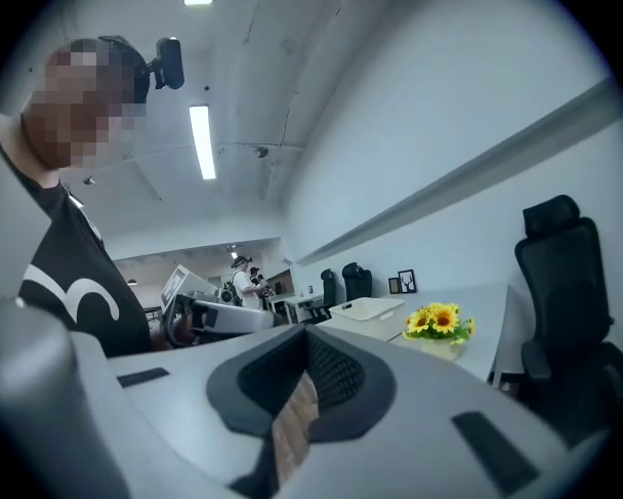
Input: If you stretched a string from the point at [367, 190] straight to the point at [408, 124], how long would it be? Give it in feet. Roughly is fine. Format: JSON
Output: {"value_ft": 2}
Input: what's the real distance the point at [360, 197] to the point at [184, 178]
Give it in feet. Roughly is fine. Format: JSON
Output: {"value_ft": 10}
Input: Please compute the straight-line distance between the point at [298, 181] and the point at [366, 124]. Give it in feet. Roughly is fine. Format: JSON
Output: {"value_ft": 5}
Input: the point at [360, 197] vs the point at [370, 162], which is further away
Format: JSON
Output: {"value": "point at [360, 197]"}
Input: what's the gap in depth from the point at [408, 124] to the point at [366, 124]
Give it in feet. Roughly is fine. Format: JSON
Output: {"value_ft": 1}
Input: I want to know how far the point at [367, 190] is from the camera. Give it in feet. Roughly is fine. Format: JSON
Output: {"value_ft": 4}
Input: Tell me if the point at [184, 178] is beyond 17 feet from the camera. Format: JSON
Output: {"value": false}
